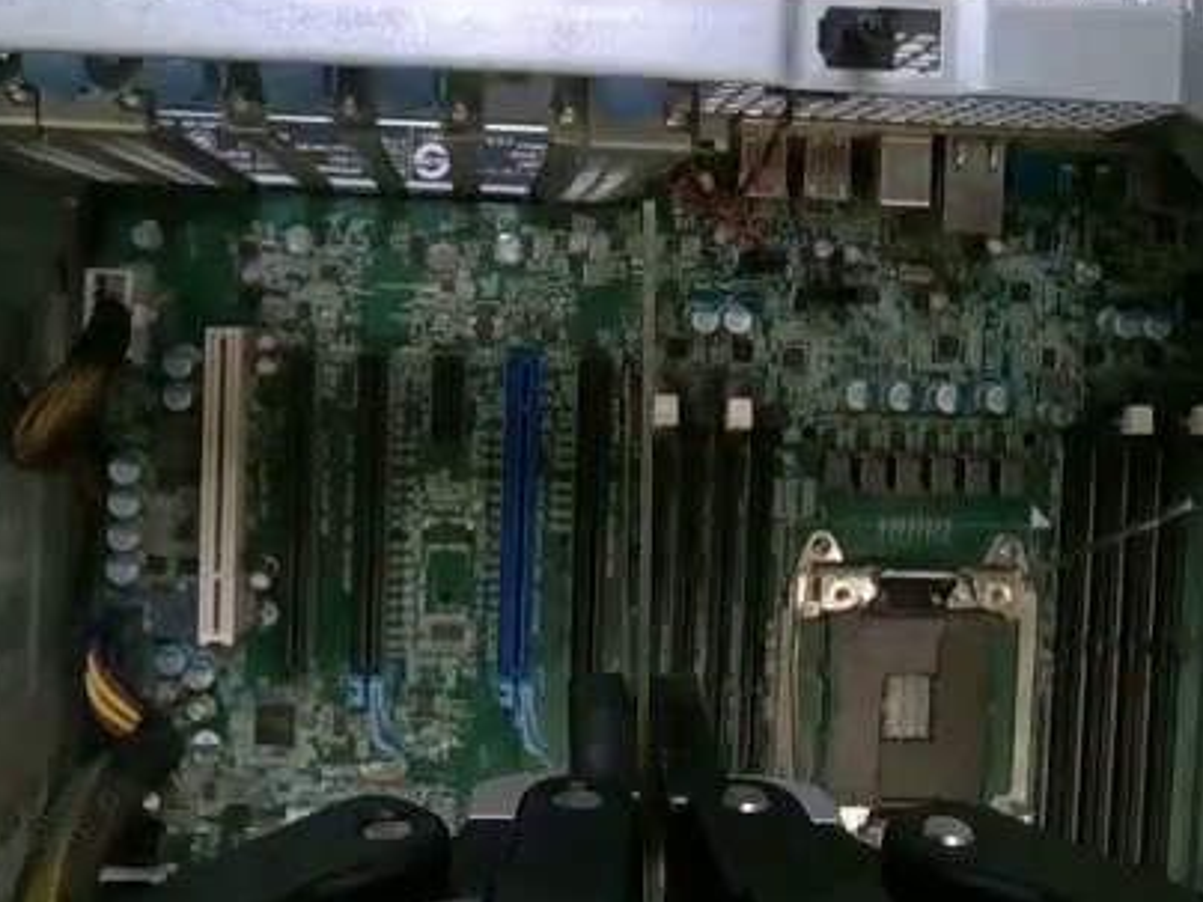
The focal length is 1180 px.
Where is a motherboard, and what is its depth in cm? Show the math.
Pixel: (391, 412)
Edge pixels: (98, 522), (1061, 460)
Apparent size = sqrt((1061 - 98)^2 + (522 - 460)^2) = 965 px
Physical size ≈ 27.7 cm
Depth = focal length * physical size / apparent size = 1180 * 27.7 / 965 = 33.9 cm
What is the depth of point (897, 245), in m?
0.340
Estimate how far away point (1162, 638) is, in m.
0.345
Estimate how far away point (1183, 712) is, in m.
0.348
